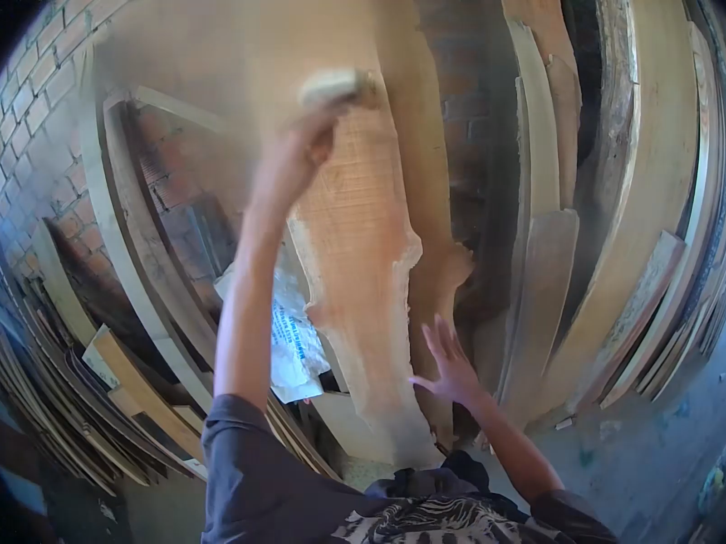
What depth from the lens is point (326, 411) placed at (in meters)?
1.059

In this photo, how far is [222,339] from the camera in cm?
28.4

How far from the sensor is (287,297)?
872mm

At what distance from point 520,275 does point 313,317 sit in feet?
1.568

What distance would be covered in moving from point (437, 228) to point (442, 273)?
102mm

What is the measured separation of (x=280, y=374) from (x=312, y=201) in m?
0.723

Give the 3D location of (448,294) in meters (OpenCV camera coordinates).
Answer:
(0.195, 0.051, 0.617)

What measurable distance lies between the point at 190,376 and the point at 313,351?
0.438 meters

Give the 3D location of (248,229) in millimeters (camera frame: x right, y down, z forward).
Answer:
(-130, -49, 296)

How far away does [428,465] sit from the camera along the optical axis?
1125mm

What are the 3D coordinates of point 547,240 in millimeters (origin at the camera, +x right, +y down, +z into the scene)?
(399, -72, 512)

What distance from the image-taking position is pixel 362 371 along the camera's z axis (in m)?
0.679

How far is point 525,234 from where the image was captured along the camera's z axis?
0.529 m

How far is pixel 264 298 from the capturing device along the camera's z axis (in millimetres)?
304

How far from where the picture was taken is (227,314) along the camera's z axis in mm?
287

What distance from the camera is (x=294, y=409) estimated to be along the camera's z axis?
1263 mm

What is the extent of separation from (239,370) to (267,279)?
0.108 metres

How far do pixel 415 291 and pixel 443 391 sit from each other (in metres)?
0.211
